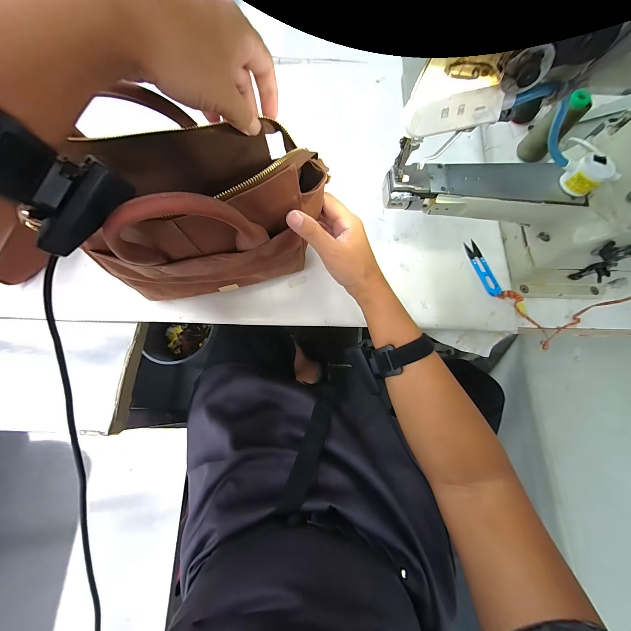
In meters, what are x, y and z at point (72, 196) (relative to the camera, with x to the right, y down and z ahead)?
(-0.156, -0.076, 0.171)

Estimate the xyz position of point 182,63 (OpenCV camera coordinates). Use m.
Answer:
(-0.081, -0.153, 0.162)

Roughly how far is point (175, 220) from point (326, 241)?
0.150m

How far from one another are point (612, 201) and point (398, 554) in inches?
20.95

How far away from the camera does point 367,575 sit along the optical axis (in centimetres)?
30.6

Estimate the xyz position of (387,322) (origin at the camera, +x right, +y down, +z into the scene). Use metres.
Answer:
(0.085, 0.008, 0.311)

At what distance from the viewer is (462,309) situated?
41.9cm

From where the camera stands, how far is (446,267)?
0.441 meters

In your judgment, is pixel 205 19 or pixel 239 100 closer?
pixel 205 19

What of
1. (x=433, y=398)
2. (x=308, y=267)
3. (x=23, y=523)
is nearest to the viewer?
(x=433, y=398)

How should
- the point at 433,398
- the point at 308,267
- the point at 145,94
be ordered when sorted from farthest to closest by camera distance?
the point at 308,267, the point at 433,398, the point at 145,94

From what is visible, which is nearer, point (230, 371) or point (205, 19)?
point (205, 19)

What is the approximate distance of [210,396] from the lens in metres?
0.491

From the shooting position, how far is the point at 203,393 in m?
0.513

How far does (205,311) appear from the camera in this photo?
1.324 feet

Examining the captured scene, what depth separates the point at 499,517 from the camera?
0.239 m

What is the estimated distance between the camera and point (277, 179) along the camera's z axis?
0.781 feet

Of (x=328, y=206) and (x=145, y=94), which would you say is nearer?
(x=145, y=94)

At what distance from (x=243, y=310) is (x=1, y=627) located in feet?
2.537

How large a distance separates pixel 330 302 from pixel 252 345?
0.262 m

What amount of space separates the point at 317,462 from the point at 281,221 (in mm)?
364

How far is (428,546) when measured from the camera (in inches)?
15.63

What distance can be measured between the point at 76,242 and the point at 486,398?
2.342 feet
